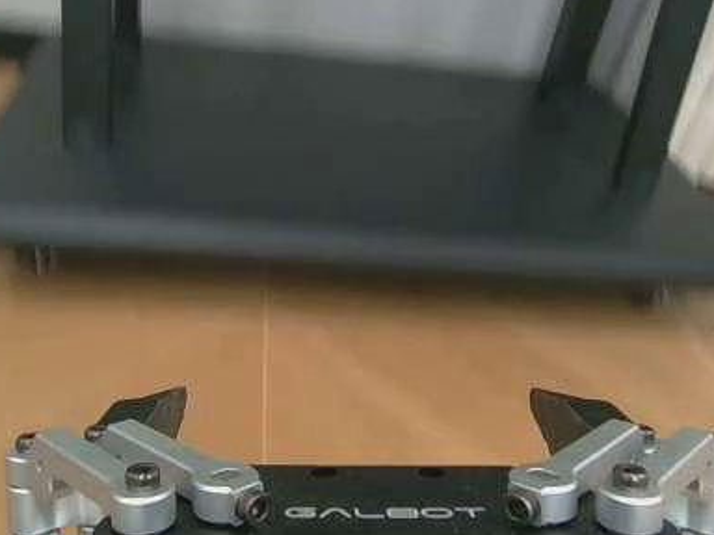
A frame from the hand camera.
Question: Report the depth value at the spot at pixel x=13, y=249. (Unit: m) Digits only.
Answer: 0.613

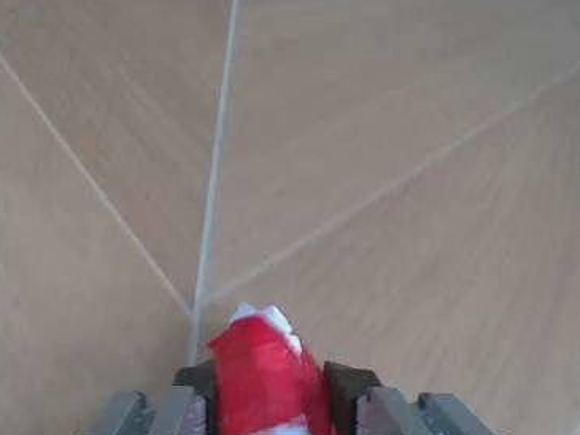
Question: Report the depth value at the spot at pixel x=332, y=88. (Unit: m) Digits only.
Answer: 0.308

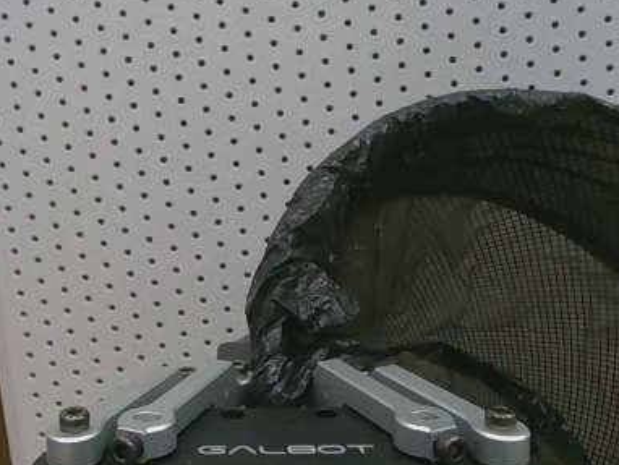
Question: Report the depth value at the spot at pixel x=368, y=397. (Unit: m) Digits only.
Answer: 0.146

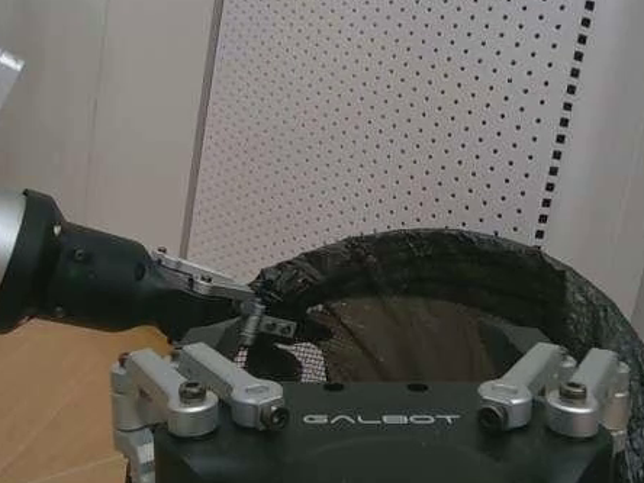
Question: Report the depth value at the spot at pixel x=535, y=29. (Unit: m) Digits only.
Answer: 0.486

